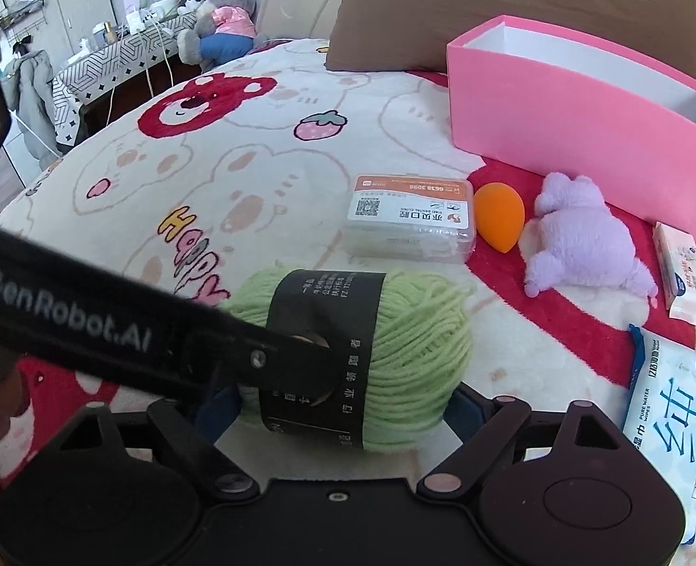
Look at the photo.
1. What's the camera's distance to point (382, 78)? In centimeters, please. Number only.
45.8
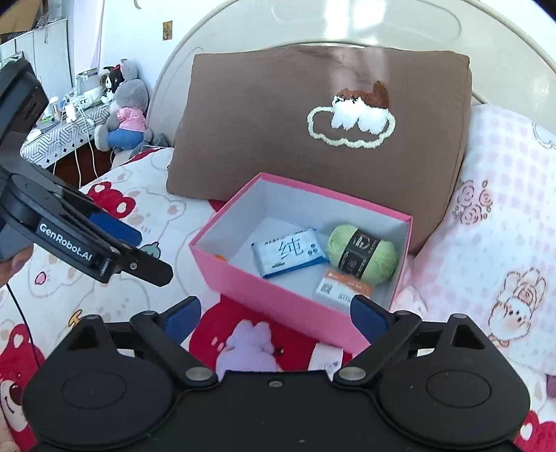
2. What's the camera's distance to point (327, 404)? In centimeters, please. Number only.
4.9
